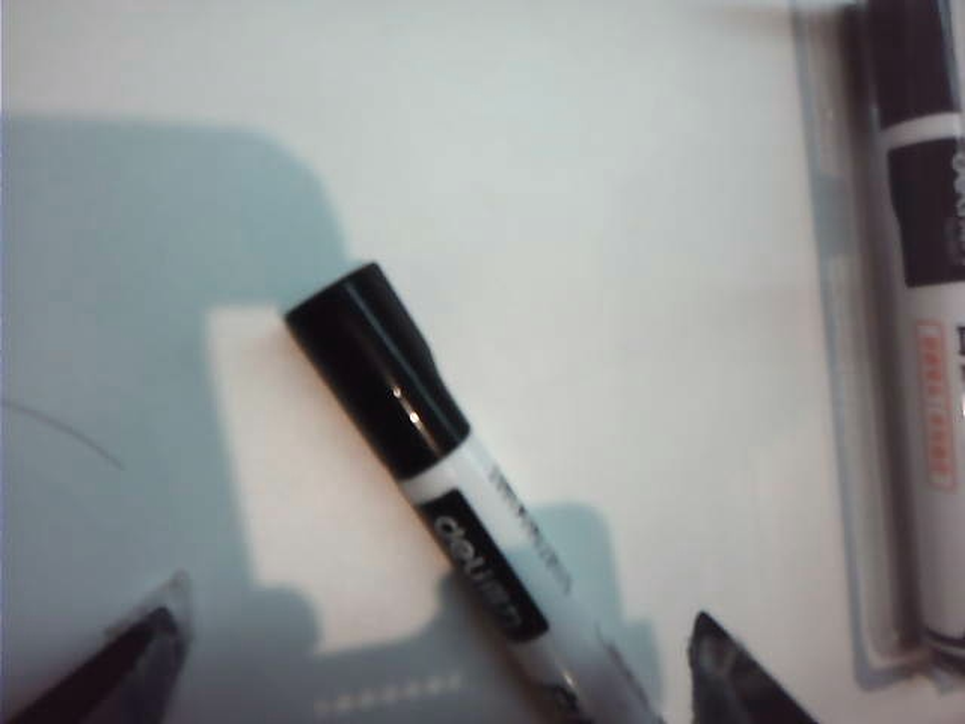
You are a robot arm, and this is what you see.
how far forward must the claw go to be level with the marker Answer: Approx. 0.018m.
